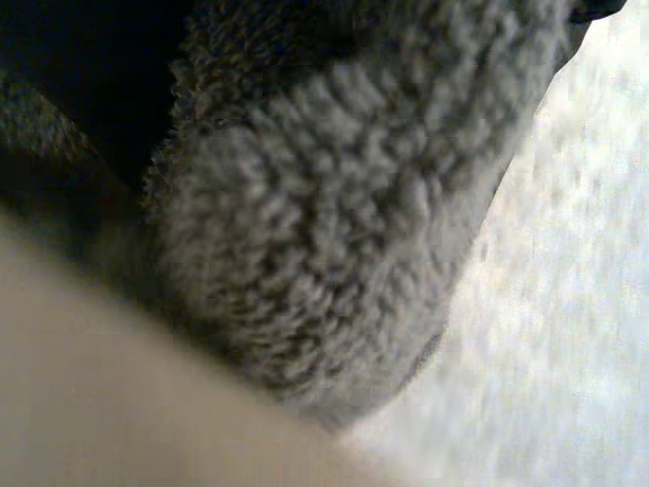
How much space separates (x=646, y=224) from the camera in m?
0.514

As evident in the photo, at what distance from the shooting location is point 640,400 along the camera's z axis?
1.531 feet

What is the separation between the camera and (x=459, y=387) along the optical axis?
0.463 meters

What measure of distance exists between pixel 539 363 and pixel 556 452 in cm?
8.8

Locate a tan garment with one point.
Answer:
(69, 402)

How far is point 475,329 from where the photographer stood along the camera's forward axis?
0.478 m

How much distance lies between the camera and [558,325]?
0.482 meters

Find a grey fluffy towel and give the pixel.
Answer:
(340, 221)

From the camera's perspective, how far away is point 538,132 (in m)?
0.539

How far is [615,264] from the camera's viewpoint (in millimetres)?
501

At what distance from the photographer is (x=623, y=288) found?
0.494 meters

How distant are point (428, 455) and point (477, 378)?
9.3 cm

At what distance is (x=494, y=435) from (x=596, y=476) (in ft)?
0.349

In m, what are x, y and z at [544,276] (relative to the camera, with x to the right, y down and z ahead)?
(0.243, 0.037, 0.495)

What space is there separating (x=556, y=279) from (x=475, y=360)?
0.130 metres

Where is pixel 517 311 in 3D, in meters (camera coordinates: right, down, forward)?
(0.209, 0.074, 0.484)
